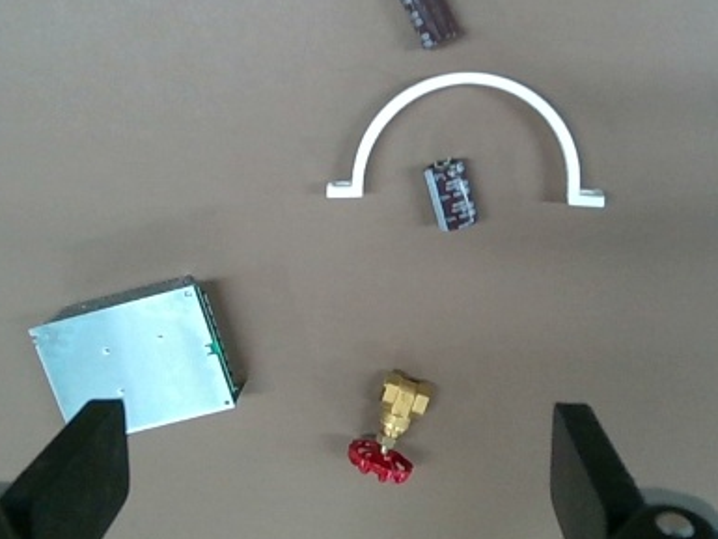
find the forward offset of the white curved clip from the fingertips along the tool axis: 35.0 cm
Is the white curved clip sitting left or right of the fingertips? right
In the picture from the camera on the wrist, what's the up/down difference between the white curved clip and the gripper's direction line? 1.2 cm up
